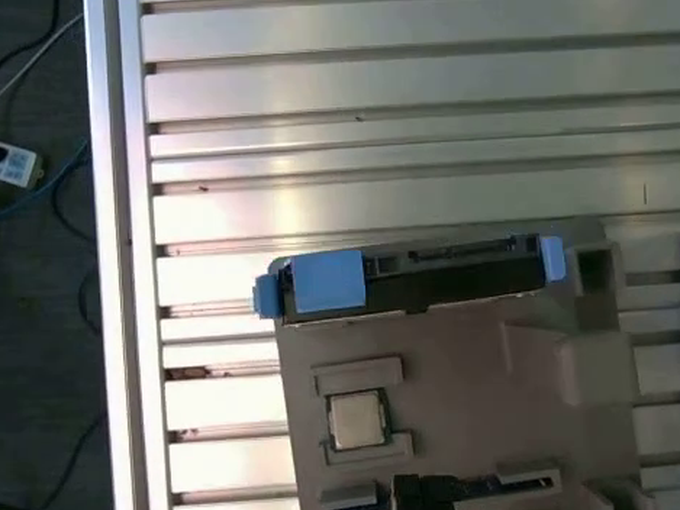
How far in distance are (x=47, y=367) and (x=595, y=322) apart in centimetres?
117.9

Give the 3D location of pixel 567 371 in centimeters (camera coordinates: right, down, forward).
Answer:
(9.1, 4.7, 22.2)

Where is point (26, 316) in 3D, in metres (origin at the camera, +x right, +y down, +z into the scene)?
(-0.649, 0.129, 1.236)

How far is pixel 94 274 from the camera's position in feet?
4.062

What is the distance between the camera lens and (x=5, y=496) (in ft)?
3.979

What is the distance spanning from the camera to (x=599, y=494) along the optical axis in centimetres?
32.6

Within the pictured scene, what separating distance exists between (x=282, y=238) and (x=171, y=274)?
7.5 centimetres

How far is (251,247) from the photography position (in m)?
0.379

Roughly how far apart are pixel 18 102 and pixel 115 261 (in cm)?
109.3

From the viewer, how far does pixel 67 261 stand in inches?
48.89

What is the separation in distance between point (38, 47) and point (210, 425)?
3.948 ft

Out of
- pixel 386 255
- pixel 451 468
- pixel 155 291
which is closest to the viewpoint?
pixel 386 255

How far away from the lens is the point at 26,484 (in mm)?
1213

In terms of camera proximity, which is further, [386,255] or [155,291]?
[155,291]

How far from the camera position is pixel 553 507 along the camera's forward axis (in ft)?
1.134

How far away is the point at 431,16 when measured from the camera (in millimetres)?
381

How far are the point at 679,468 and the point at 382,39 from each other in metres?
0.343

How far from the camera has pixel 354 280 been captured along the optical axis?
212 millimetres

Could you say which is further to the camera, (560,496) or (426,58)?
(426,58)

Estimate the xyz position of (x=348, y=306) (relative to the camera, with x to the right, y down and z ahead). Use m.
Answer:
(0.003, 0.019, 0.211)

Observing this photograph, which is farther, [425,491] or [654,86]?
[654,86]

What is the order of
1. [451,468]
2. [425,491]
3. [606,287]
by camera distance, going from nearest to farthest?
1. [425,491]
2. [606,287]
3. [451,468]

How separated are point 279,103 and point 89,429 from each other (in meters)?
1.065
